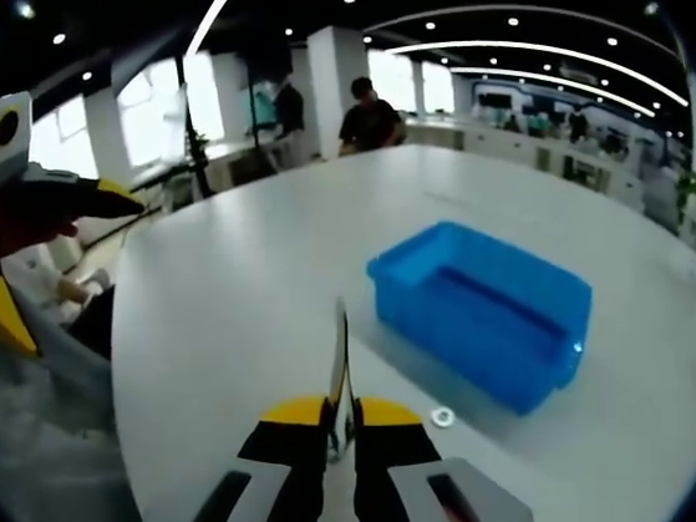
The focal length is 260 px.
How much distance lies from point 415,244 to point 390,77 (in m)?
5.40

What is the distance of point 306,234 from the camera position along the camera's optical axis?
14.82 inches

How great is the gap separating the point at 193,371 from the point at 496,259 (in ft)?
0.96

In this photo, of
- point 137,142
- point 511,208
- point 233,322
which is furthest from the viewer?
point 137,142

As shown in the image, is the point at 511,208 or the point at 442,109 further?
the point at 442,109

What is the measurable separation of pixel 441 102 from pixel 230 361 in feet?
20.52

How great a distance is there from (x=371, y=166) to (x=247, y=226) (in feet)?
1.47

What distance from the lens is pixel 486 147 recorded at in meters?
2.18

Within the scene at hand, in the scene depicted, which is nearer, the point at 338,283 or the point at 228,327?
the point at 228,327

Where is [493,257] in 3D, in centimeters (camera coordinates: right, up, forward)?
(14.0, 0.4, 22.6)

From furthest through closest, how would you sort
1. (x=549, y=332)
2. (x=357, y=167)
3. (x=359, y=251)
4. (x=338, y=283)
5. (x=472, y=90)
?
1. (x=472, y=90)
2. (x=357, y=167)
3. (x=359, y=251)
4. (x=338, y=283)
5. (x=549, y=332)

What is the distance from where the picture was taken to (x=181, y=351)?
199 mm

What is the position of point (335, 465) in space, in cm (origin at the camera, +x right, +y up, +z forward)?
(-0.6, -12.1, 12.2)

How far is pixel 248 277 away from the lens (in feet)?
0.97

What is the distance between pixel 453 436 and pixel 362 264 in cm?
20.7

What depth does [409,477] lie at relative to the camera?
0.152 feet

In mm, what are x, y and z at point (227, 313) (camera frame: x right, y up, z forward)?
(-123, -53, 244)

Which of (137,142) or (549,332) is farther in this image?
(137,142)

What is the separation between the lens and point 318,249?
1.110 feet

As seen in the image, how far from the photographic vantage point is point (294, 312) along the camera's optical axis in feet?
0.79

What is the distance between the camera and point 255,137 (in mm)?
1629

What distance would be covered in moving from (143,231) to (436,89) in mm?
6083

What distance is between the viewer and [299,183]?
2.065 ft
